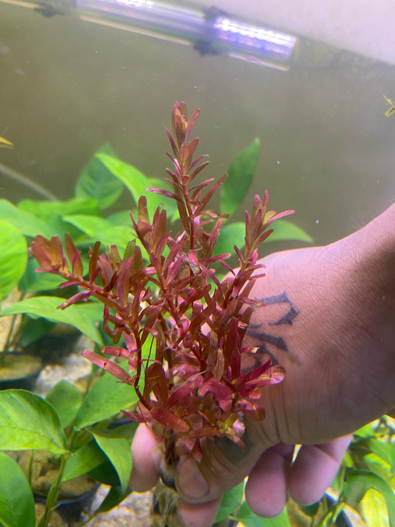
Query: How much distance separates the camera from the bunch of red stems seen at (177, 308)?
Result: 17cm
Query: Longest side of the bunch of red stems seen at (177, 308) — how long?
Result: 14cm
